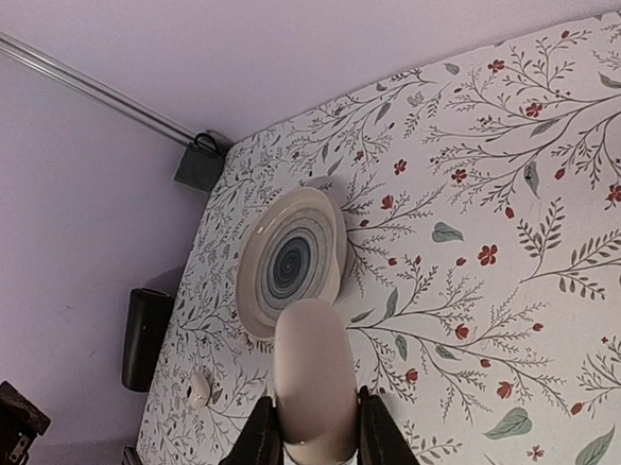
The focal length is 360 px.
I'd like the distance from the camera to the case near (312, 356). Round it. Roughly 3 in from the viewpoint.
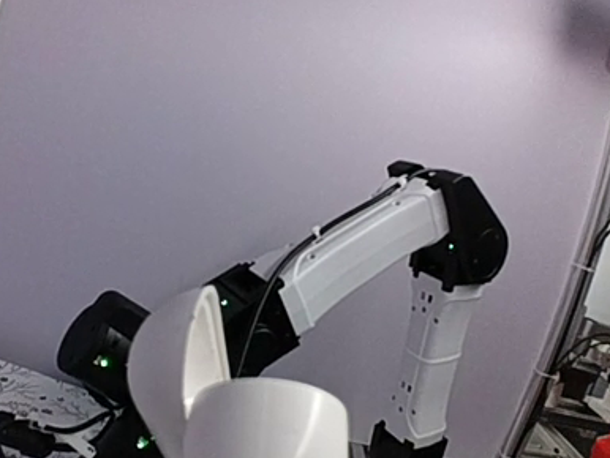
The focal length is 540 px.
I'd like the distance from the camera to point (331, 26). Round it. Roughly 30 in from the viewpoint.
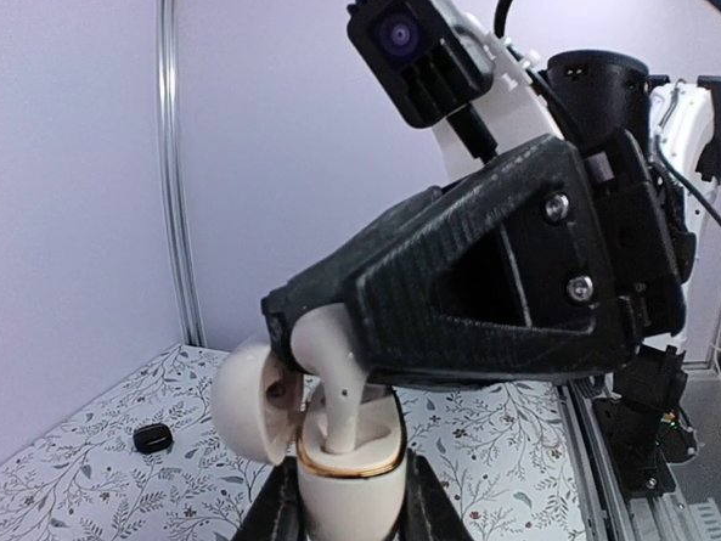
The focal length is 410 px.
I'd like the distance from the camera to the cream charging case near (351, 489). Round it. Roughly 3 in from the viewpoint.
